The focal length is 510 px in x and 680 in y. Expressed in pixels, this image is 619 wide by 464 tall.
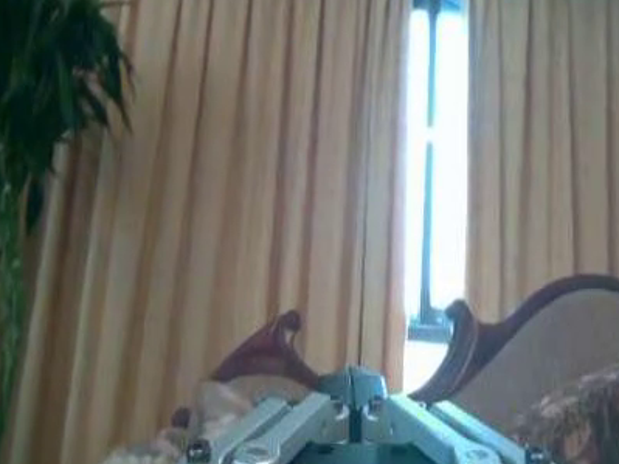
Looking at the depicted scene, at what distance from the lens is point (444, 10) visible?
106.79 inches

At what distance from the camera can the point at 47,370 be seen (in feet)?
6.736

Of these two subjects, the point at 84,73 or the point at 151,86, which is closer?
the point at 84,73

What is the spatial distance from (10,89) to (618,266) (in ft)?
8.756

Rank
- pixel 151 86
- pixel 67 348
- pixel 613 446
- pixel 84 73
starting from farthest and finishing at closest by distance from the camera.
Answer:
pixel 151 86, pixel 67 348, pixel 84 73, pixel 613 446

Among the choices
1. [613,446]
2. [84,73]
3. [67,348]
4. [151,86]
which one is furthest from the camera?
[151,86]

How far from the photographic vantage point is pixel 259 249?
226.9cm

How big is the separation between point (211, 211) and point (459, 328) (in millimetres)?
1149

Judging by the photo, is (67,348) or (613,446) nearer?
(613,446)

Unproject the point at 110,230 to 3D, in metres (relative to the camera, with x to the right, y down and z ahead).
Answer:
(-0.870, -0.006, 2.251)

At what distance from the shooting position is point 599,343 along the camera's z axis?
173.3 centimetres

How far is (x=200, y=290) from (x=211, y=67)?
80.5 cm

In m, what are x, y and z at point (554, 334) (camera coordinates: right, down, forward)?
(0.855, 0.267, 1.733)

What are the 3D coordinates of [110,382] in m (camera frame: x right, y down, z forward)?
(-0.815, 0.464, 2.115)

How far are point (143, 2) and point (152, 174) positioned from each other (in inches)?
26.33

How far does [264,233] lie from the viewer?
7.493ft

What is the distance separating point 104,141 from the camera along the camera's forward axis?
2.324 meters

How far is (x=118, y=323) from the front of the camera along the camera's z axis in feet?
7.127

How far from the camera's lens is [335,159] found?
7.740 feet

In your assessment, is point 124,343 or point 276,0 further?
point 276,0

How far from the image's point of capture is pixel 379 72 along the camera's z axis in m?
2.439

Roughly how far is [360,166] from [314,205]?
0.260m

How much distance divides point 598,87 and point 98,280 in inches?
101.01
